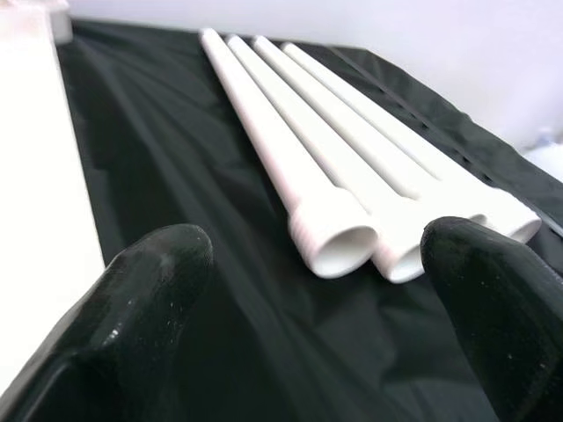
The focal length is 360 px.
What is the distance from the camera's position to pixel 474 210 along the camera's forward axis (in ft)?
0.845

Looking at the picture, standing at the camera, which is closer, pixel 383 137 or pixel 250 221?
pixel 250 221

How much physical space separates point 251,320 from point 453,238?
127 millimetres

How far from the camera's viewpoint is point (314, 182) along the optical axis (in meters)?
0.246

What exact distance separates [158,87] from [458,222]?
1.192ft

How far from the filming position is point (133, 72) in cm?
38.8

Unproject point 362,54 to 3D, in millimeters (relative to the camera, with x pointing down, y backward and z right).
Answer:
(-306, -702, 152)

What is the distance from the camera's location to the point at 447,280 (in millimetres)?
87

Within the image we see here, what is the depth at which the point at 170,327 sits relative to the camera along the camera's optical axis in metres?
0.073

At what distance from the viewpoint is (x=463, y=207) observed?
0.837ft

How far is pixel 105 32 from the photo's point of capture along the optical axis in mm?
441

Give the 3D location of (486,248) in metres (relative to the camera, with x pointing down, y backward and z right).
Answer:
(0.008, -0.074, 0.042)

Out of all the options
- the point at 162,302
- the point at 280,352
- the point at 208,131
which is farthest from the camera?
the point at 208,131

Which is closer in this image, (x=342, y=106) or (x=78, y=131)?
(x=78, y=131)

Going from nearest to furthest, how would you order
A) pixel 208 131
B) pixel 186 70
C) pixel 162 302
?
pixel 162 302, pixel 208 131, pixel 186 70

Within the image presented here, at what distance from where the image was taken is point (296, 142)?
29.6 cm

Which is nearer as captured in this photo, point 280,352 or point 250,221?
point 280,352

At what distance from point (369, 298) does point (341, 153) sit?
13.0 cm

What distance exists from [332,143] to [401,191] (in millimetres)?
72

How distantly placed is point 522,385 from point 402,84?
0.649 metres

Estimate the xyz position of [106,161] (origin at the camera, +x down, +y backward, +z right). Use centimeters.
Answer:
(-3.5, -26.0, -12.9)

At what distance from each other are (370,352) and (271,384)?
0.059m

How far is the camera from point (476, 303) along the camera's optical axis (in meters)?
0.074
